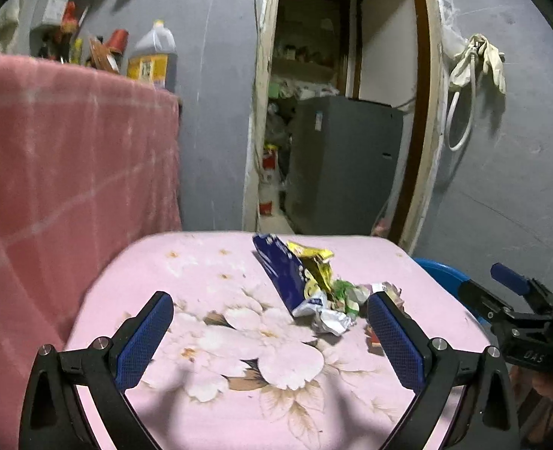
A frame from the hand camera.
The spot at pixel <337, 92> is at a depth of 67 in.
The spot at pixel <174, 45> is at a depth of 18 in.
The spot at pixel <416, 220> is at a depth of 35 in.
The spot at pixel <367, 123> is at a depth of 41 in.
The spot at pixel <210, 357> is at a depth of 6 in.
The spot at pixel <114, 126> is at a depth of 9 in.
